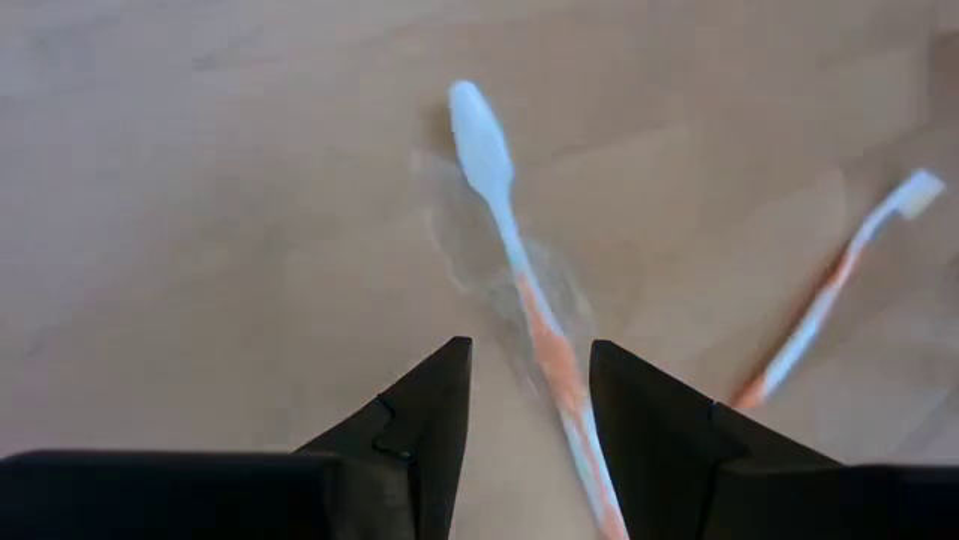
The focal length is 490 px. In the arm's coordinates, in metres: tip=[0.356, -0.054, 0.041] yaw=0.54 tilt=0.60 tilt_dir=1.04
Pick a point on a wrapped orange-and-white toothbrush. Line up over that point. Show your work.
Wrapped orange-and-white toothbrush: at (510, 246)
Where the gripper would land: (441, 327)
Gap right in the image ≈ 0.024 m
Gap up in the image ≈ 0.024 m
Image right, in the arm's axes = (cos(yaw), sin(yaw)) = (cos(0.54), sin(0.54)) = (0.858, 0.514)
Image up, in the arm's axes = (-sin(yaw), cos(yaw)) = (-0.514, 0.858)
Move = gap right × image right + gap up × image up = 0.024 × (0.858, 0.514) + 0.024 × (-0.514, 0.858) = (0.008, 0.033) m
New position = tip + move = (0.356, -0.054) + (0.008, 0.033) = (0.364, -0.021) m
Length of the move = √(0.008² + 0.033²) = 0.034 m
Lined up to begin with (within 0.02 m)? 0.034 ≥ 0.02, so no
